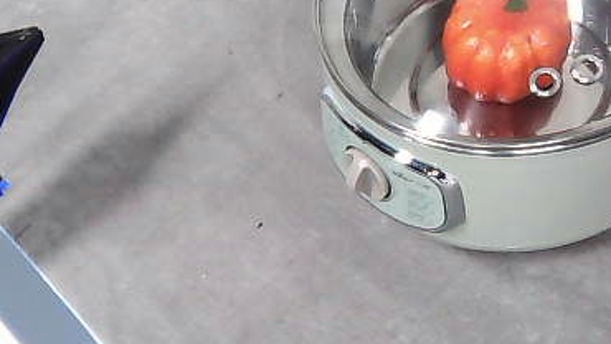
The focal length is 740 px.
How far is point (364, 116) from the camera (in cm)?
44.1
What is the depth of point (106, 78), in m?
0.680
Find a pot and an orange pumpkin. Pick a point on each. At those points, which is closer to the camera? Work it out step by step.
Pot: pixel (539, 172), depth ≈ 41.0 cm
Orange pumpkin: pixel (506, 35), depth ≈ 46.2 cm
Depths: 41.0 < 46.2
Closer: pot
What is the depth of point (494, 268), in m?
0.513
